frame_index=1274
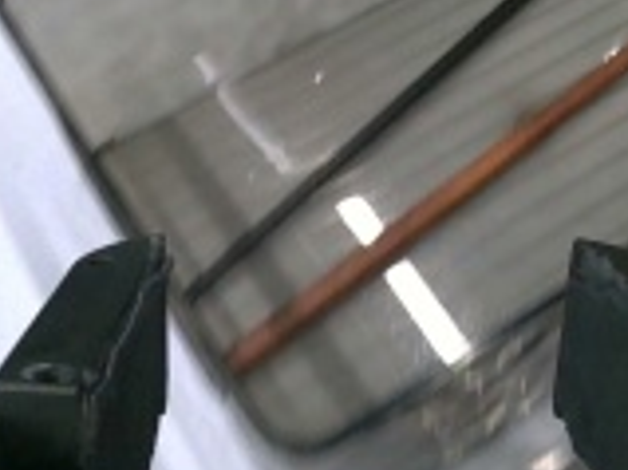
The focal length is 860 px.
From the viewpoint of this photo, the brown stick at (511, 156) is 26.9 cm away.
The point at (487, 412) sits 20.4 cm from the camera.
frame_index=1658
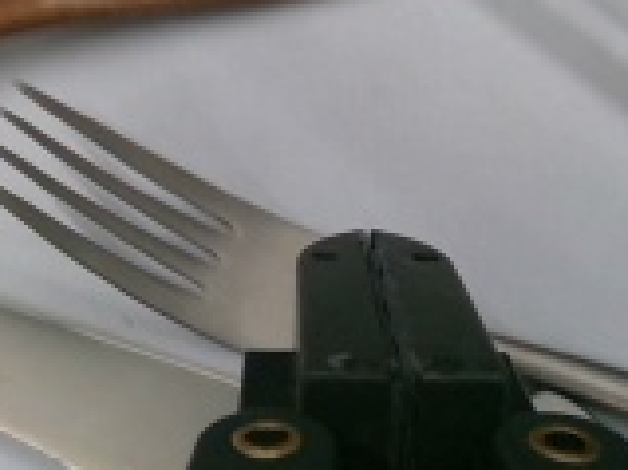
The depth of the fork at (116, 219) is 14.1 cm.
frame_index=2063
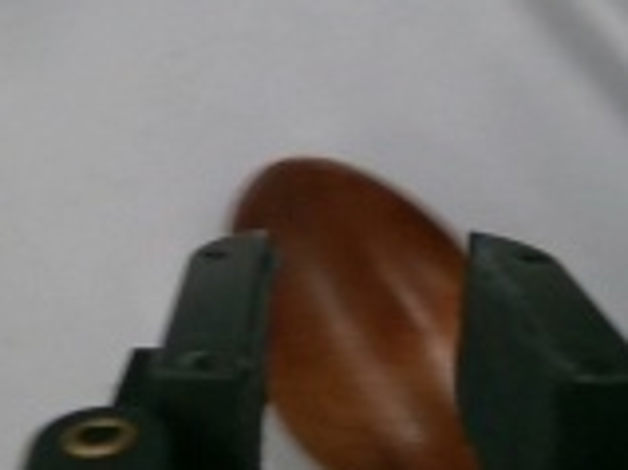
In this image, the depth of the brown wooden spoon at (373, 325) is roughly 11.4 cm.
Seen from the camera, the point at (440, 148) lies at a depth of 16.6 cm.
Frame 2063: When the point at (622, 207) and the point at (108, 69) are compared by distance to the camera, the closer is the point at (622, 207).
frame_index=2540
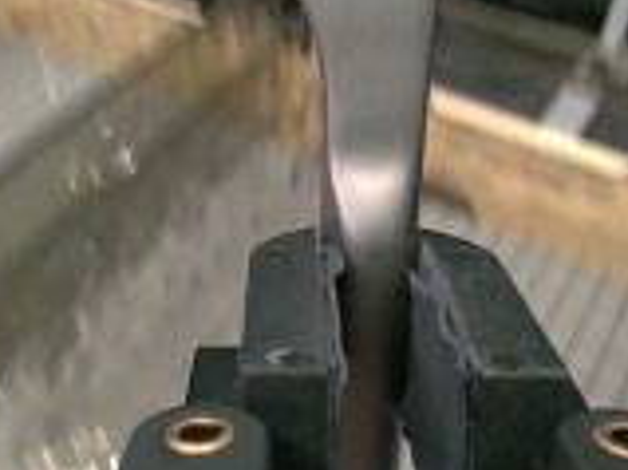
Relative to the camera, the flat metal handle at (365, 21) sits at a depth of 8.9 cm.
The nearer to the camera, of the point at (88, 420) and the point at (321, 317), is the point at (321, 317).
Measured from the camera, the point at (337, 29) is 9.0 cm away.
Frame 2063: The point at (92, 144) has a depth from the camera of 17.4 cm.
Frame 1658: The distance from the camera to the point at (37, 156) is 14.6 cm.
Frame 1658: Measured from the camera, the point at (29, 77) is 15.4 cm away.
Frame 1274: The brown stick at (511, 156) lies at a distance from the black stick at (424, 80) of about 4.1 cm.
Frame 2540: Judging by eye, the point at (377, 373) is 9.8 cm from the camera.
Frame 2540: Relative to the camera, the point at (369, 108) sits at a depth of 9.2 cm.
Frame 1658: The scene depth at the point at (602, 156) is 14.9 cm.
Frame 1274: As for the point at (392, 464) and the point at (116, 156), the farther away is the point at (116, 156).
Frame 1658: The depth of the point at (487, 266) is 13.9 cm.
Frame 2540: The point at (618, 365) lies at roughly 28.6 cm from the camera.
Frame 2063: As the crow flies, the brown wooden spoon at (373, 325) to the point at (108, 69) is 9.8 cm.
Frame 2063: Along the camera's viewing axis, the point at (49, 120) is 17.7 cm out.
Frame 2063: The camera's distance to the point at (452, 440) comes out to 11.1 cm.
